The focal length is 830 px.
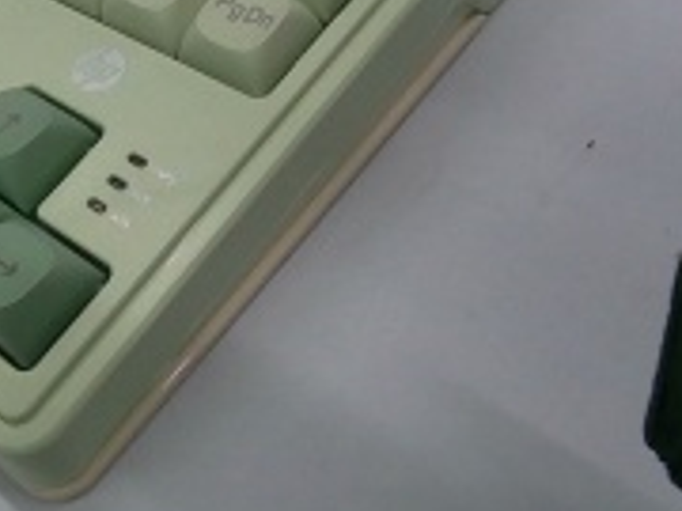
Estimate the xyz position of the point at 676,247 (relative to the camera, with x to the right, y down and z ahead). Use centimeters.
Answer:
(5.3, -0.1, 14.8)

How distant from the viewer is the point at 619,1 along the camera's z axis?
17.6 centimetres

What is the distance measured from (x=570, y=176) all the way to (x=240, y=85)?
61 millimetres

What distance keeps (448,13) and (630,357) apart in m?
0.07

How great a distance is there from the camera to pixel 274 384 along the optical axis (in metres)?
0.14

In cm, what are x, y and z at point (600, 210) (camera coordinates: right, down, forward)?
(4.3, -0.8, 15.1)

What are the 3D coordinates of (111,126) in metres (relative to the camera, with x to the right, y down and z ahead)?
(-0.038, -0.021, 0.131)

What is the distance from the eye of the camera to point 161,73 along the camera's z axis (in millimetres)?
135

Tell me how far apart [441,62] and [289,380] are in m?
0.07

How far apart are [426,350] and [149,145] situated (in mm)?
55

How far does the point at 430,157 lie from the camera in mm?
158

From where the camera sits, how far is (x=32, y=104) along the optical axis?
128mm

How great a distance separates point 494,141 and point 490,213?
1.6cm

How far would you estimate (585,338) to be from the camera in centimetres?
13.9

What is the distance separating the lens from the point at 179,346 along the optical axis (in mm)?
129

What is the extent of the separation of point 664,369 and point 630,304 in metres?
0.05

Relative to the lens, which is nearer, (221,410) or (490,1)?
(221,410)

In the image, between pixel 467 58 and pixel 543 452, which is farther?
pixel 467 58

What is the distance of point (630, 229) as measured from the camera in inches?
5.89

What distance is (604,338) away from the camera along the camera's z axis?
139 millimetres

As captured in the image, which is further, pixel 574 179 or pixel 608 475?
pixel 574 179
